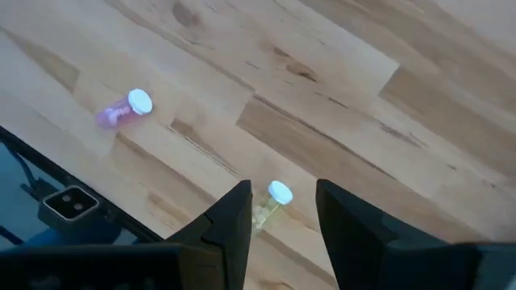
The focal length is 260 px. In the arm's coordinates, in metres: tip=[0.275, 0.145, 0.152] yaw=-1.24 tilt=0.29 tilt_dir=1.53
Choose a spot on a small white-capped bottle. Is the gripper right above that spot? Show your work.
Small white-capped bottle: at (280, 196)
Where the gripper would land: (317, 124)
Gap right in the picture ≈ -0.031 m
Gap up in the picture ≈ -0.070 m
Picture right, in the arm's axes = (cos(yaw), sin(yaw)) = (cos(-1.24), sin(-1.24)) = (0.325, -0.946)
Picture up, in the arm's axes = (-sin(yaw), cos(yaw)) = (0.946, 0.325)
Move = gap right × picture right + gap up × picture up = -0.031 × (0.325, -0.946) + (-0.070) × (0.946, 0.325) = (-0.076, 0.007) m
Goal = tip + move = (0.275, 0.145) + (-0.076, 0.007) = (0.199, 0.152) m
Length of the move = √((-0.076)² + 0.007²) = 0.076 m
Lined up (within 0.02 m)? 0.076 ≥ 0.02, so no
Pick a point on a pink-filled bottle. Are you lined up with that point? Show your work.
Pink-filled bottle: at (133, 105)
Where the gripper would land: (317, 124)
Gap right in the picture ≈ -0.188 m
Gap up in the picture ≈ 0.017 m
Picture right, in the arm's axes = (cos(yaw), sin(yaw)) = (cos(-1.24), sin(-1.24)) = (0.325, -0.946)
Picture up, in the arm's axes = (-sin(yaw), cos(yaw)) = (0.946, 0.325)
Move = gap right × picture right + gap up × picture up = -0.188 × (0.325, -0.946) + 0.017 × (0.946, 0.325) = (-0.045, 0.183) m
Goal = tip + move = (0.275, 0.145) + (-0.045, 0.183) = (0.230, 0.328) m
Length of the move = √((-0.045)² + 0.183²) = 0.188 m
Lined up (within 0.02 m)? 0.188 ≥ 0.02, so no
